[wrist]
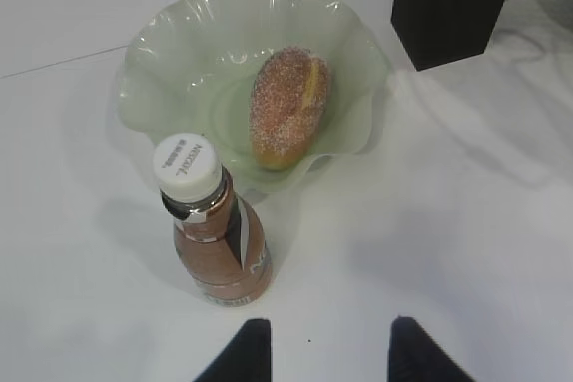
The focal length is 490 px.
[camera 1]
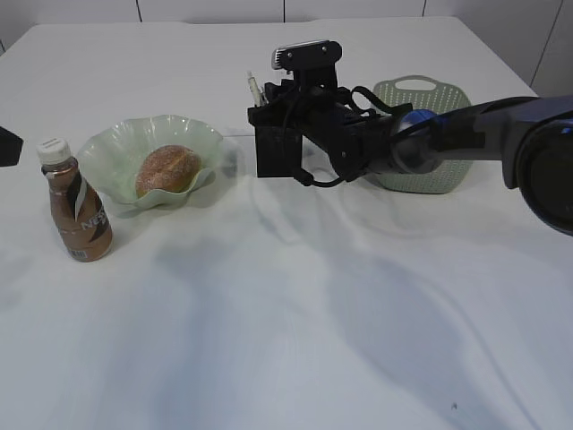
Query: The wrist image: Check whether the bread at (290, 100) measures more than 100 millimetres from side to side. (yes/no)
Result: no
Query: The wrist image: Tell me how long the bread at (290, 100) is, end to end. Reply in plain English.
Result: Physically, the bread at (290, 100) is about 102 millimetres in length.
